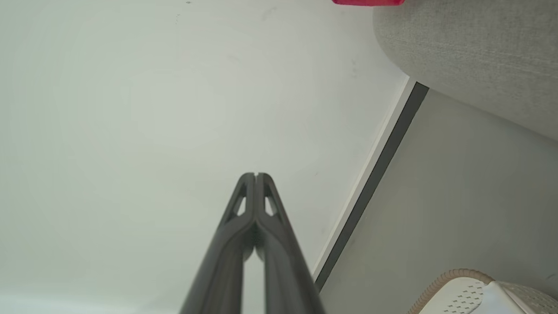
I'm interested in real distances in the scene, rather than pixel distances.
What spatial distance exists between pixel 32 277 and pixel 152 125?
715mm

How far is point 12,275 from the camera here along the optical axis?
764 mm

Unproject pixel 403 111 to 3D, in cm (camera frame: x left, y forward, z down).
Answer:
(-30.5, 68.4, -11.2)

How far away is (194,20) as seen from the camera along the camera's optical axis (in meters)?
0.53

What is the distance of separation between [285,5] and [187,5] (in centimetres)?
19.4

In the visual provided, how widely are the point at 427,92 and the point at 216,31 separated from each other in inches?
20.60

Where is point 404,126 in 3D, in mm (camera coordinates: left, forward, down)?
(-323, 716, -78)

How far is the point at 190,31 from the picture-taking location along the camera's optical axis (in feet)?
1.76

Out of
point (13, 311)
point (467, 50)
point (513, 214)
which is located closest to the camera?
point (467, 50)

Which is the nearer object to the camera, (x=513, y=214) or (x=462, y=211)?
(x=513, y=214)

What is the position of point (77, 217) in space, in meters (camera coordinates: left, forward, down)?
(0.572, 0.702, 0.172)

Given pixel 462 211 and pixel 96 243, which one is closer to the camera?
pixel 462 211

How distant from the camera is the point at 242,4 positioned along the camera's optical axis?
530mm

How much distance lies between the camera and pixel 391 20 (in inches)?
12.52

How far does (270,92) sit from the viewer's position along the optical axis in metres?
0.62

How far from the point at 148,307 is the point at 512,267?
1.06m

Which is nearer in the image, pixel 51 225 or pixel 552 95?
pixel 552 95

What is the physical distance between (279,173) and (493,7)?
22.82 inches

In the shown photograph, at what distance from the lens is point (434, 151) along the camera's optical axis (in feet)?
2.11

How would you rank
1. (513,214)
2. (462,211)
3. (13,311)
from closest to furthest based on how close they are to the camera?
1. (513,214)
2. (462,211)
3. (13,311)

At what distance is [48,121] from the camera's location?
0.57m

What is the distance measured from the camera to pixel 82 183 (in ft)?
2.15

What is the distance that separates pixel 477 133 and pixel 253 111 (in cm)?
46.9
